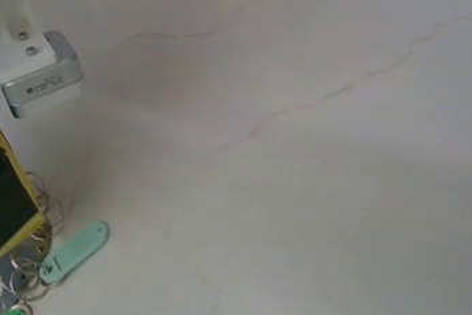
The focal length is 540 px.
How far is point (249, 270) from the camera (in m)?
0.29
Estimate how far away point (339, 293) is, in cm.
26.2
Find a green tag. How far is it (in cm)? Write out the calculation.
Position in the image: (74, 252)
Opposite edges: (41, 279), (106, 224)
Apparent span = √((106 - 41)² + (279 - 224)²) = 85 px
Real span ≈ 5.1 cm
Distance from the camera = focal length × real span / apparent span = 540 × 5.1 / 85 = 32.4 cm
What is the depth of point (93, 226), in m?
0.34
